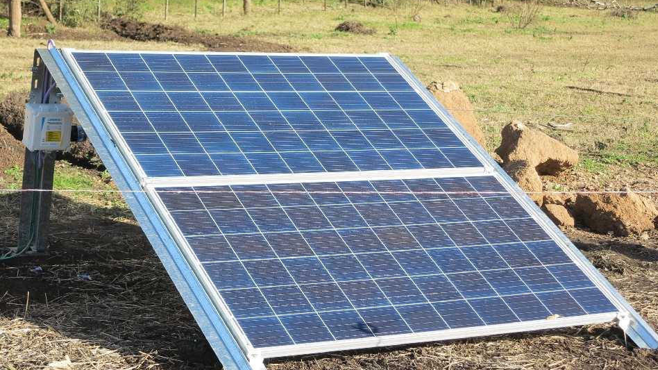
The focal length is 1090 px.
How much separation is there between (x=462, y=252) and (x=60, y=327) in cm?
280

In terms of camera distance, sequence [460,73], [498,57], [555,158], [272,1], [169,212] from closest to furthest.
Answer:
1. [169,212]
2. [555,158]
3. [460,73]
4. [498,57]
5. [272,1]

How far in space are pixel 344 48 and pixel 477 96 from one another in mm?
8285

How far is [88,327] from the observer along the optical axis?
292 inches

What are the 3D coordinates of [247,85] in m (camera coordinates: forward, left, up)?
(8.83, 0.66, 0.81)

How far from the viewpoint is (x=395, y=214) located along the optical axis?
7685 mm

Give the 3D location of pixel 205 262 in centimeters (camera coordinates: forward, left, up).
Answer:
(673, 77, -48)

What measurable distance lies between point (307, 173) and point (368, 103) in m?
1.49

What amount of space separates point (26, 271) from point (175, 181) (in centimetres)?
193

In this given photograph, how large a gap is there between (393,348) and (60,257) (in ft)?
10.5

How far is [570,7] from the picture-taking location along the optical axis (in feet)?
183

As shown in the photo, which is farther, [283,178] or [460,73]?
[460,73]

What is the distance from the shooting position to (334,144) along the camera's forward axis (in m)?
8.26

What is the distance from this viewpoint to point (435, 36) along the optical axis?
1281 inches

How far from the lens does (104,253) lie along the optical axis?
923cm

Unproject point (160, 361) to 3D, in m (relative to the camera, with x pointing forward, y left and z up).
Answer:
(6.86, 1.07, -1.12)

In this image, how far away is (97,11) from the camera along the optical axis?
29.0 metres

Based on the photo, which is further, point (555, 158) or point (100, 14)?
point (100, 14)

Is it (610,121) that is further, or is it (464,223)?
(610,121)

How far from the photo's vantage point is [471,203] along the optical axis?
802 cm

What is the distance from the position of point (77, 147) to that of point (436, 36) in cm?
2120

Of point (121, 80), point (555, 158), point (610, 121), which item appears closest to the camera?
point (121, 80)

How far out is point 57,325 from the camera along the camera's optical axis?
7393mm
